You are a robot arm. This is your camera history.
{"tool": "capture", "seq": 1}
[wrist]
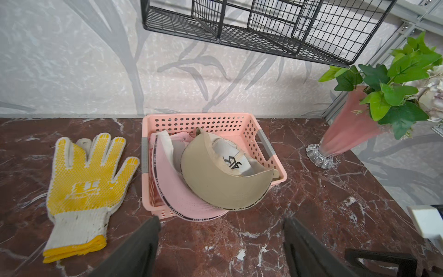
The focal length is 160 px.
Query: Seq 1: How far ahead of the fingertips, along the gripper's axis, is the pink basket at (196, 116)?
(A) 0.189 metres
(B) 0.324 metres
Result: B
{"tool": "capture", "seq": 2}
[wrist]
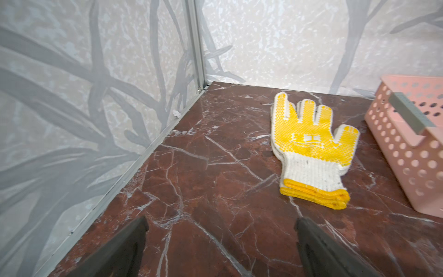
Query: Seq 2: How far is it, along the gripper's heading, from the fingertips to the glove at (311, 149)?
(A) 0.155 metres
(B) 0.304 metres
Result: A
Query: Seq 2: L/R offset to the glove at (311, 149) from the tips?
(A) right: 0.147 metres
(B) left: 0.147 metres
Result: A
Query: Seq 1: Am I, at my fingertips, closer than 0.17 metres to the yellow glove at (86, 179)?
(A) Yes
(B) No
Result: B
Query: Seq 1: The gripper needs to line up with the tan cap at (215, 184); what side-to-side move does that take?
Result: left: 0.009 metres
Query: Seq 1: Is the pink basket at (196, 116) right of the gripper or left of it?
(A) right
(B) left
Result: B
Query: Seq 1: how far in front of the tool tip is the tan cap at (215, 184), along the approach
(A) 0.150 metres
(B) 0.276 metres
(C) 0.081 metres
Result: A
